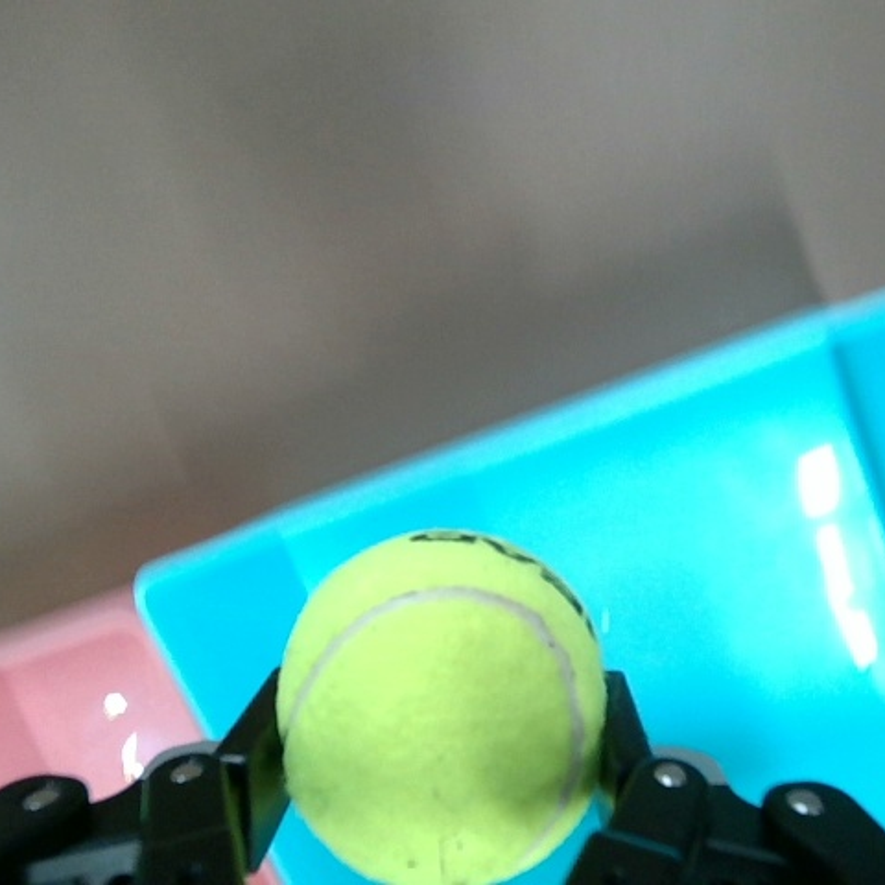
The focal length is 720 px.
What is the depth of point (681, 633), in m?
0.365
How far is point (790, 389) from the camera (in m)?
0.326
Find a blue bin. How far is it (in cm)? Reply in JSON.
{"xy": [773, 515], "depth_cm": 34.3}
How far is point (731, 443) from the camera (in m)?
0.338
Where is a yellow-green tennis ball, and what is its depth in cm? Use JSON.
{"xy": [441, 710], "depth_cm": 12.1}
